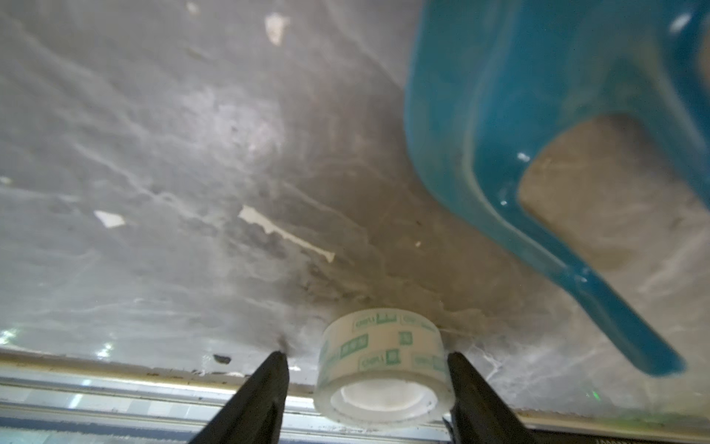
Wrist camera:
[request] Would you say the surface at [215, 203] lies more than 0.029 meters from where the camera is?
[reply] Yes
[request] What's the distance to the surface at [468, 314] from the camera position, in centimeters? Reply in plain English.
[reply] The surface at [468, 314] is at a depth of 8.5 centimeters.
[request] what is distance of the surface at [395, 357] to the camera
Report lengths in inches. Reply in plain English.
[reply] Along the camera's viewing axis, the surface at [395, 357] is 2.9 inches out.
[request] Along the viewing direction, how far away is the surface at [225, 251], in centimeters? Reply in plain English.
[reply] The surface at [225, 251] sits 6.9 centimeters from the camera.
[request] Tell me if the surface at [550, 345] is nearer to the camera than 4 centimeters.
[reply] No
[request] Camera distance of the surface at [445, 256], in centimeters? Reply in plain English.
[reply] The surface at [445, 256] is at a depth of 7.0 centimeters.
